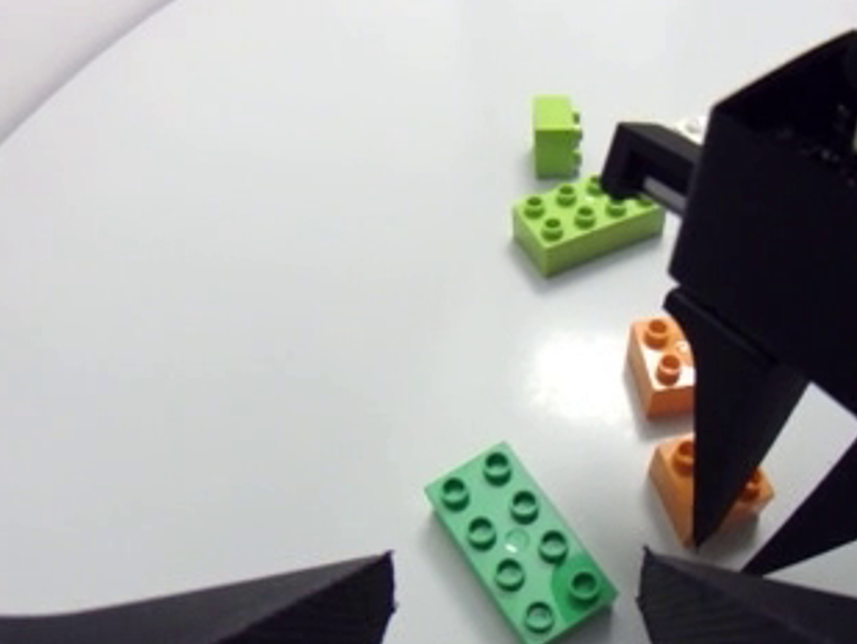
<question>Moving the small orange brick located at (661,362) away from the photo's centre by pulling: which side is the puller on, right or left?</question>
<answer>right</answer>
<question>Within the frame, could more equal-width items be lined up side by side to the right of the small orange brick located at (661,362) than to its left?</question>
<answer>no</answer>
